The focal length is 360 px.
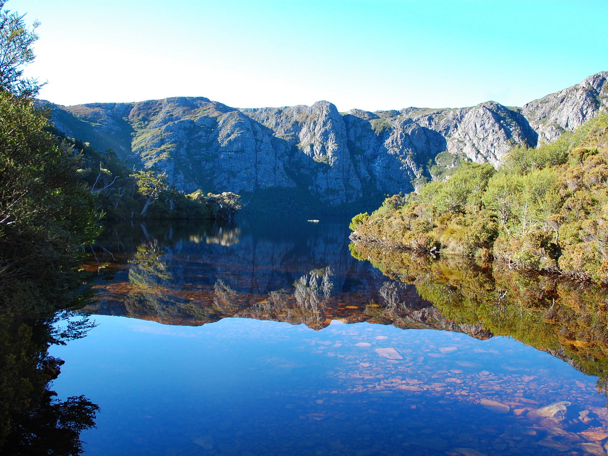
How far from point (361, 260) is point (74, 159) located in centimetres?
3245

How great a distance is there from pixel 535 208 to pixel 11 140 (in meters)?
39.9

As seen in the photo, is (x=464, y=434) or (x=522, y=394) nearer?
(x=464, y=434)

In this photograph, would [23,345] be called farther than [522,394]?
No

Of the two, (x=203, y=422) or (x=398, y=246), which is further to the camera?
(x=398, y=246)

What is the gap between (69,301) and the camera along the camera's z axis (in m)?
12.5

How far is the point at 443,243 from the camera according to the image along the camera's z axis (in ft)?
147

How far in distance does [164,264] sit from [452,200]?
1511 inches

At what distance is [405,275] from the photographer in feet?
102

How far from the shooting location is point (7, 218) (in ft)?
31.6

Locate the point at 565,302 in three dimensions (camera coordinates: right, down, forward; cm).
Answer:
(1566, 446, 2135)

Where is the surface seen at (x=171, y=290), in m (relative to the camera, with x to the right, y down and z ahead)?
(-8.50, 4.04, 23.44)

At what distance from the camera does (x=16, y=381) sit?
747cm

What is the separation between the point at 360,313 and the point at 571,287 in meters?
16.9

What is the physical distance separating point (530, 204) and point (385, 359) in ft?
101

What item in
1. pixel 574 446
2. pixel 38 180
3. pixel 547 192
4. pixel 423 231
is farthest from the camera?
pixel 423 231

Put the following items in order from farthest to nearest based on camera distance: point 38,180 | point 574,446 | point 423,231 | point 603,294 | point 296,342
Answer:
1. point 423,231
2. point 603,294
3. point 296,342
4. point 38,180
5. point 574,446

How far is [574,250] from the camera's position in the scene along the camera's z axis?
2697 cm

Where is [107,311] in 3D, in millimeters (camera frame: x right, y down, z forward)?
(-10056, 4283, 18761)

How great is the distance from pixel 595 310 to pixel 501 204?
2251 cm

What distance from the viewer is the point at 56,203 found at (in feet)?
36.6

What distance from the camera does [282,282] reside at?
2874cm

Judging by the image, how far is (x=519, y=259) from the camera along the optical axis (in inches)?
1287
